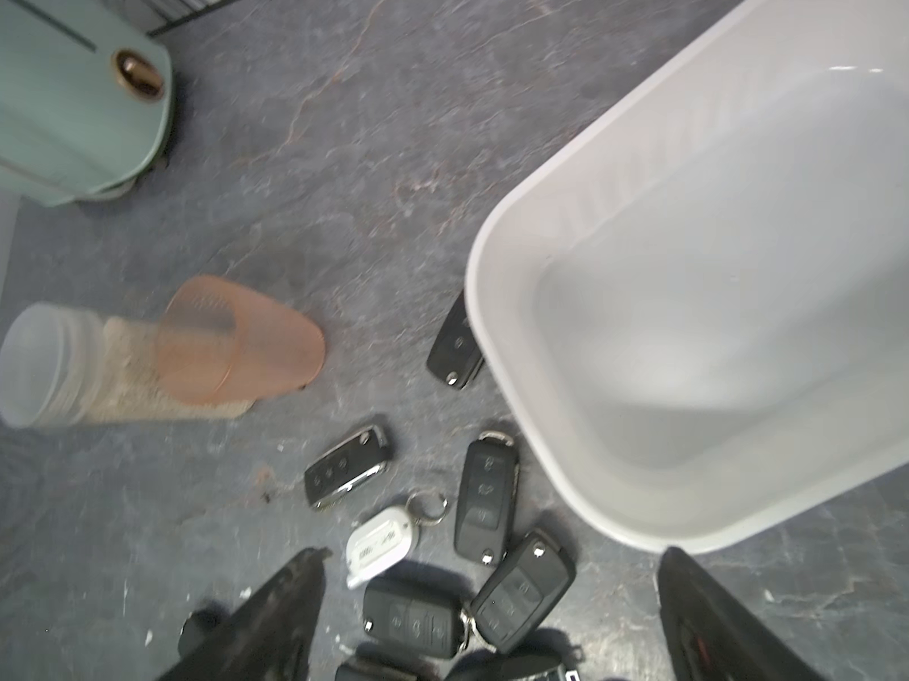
**Question:** From the camera's view, is it untrue that the translucent orange plastic cup is not to the right of the car key located at (490, 474)?
**Answer:** no

**Question:** Taking image rows numbered from the bottom, is the row of the car key located at (490, 474) minus the row of the translucent orange plastic cup positive or negative?
**Answer:** negative

**Question:** If this photo were printed on clear film and viewed from the back, would the car key located at (490, 474) be on the right or left of the translucent orange plastic cup?
**Answer:** left

